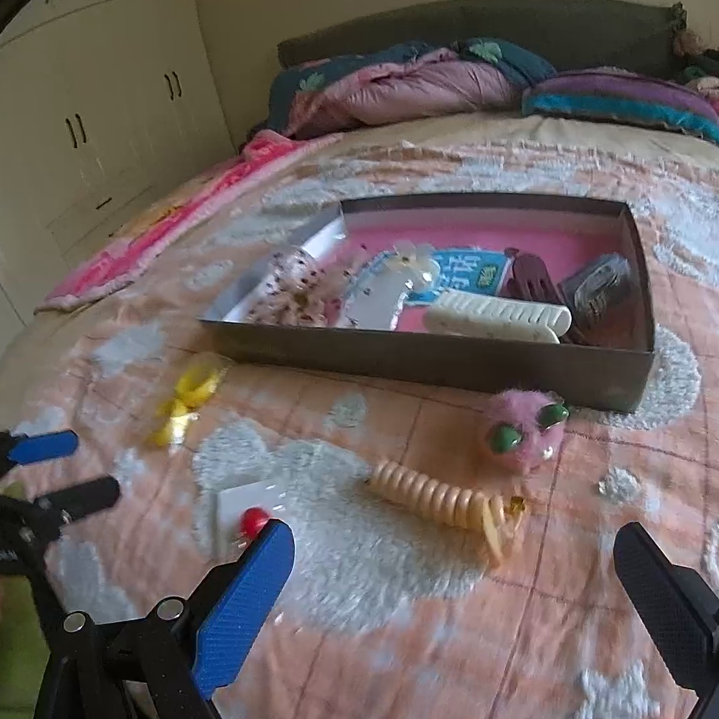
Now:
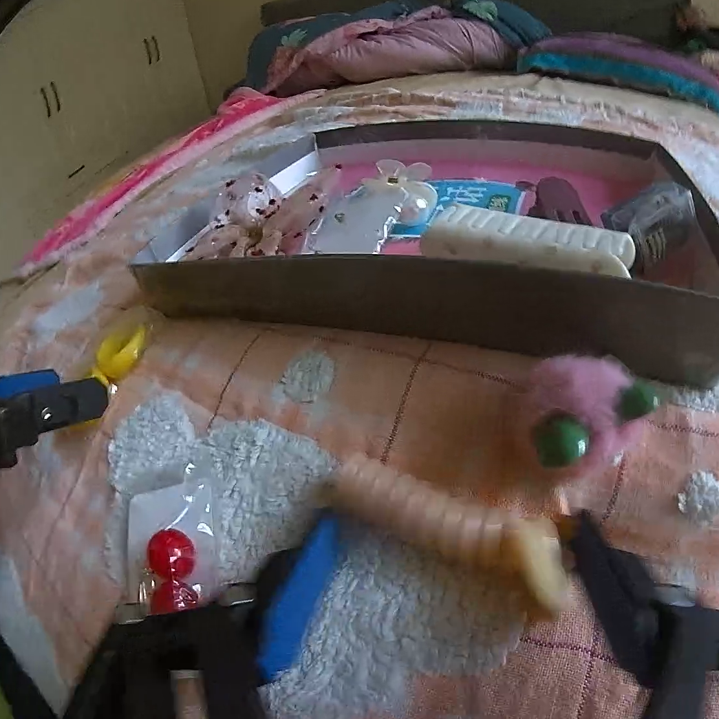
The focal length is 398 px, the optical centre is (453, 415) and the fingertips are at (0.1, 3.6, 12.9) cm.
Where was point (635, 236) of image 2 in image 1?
[578, 303]
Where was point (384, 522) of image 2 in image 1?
[400, 502]
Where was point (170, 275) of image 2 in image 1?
[240, 332]
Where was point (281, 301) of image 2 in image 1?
[327, 357]
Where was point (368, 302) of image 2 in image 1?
[389, 360]
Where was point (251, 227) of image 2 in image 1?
[298, 294]
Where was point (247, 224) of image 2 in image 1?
[294, 291]
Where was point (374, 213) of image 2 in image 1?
[392, 288]
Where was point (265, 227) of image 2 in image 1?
[309, 295]
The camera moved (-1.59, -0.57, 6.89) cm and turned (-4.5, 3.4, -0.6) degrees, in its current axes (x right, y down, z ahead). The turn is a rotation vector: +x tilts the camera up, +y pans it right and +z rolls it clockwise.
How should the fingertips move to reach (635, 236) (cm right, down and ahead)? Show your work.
Match in image 1: (578, 303)
Lens distortion: too large to triangulate
Depth by eye ≈ 14.5 cm
Right of the camera ≈ 7.8 cm
Down from the camera ≈ -7.6 cm
From the fingertips = (right, down, depth) - fingertips = (7.8, -7.6, 14.5) - (0.1, 3.6, 12.9) = (7.7, -11.2, 1.6) cm
Would the fingertips close on that exact spot? no
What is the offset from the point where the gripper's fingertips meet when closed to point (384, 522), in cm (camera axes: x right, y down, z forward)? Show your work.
Match in image 1: (400, 502)
Lens distortion: small
With the camera's turn undone = (400, 502) rotated by (4.5, -3.4, 0.6) degrees = (376, 470)
Parallax in y = 470 - 522 = -52 px
Pixels from centre = 470 - 415 = 55 px
Depth = (focal length · move down - pixels from centre · move ahead) / parallax = (398 · (-0.57) - 55 · 6.89) / (-52) = (-226.86 - 378.95) / (-52) = -605.81 / (-52) = 11.7 cm
Right of the camera ≈ -2.1 cm
Down from the camera ≈ 3.3 cm
From the fingertips = (right, down, depth) - fingertips = (-2.1, 3.3, 11.7) - (0.1, 3.6, 12.9) = (-2.2, -0.3, -1.2) cm
Would the fingertips close on that exact spot? maybe
